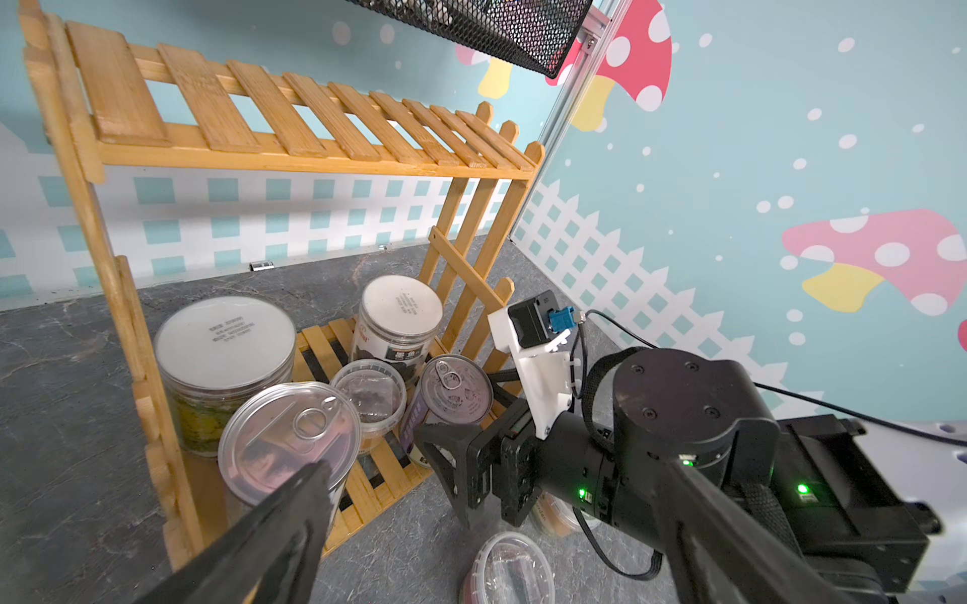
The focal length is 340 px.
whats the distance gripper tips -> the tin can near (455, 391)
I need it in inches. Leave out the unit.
9.3
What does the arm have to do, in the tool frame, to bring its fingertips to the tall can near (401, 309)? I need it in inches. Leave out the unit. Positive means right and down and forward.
[-3.5, 3.2, 9.4]
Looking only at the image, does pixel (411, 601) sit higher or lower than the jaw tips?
lower
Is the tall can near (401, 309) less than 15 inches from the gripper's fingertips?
yes
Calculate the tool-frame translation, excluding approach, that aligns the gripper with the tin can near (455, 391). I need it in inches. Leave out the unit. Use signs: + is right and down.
[-1.3, 5.4]
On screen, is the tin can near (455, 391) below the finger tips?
no
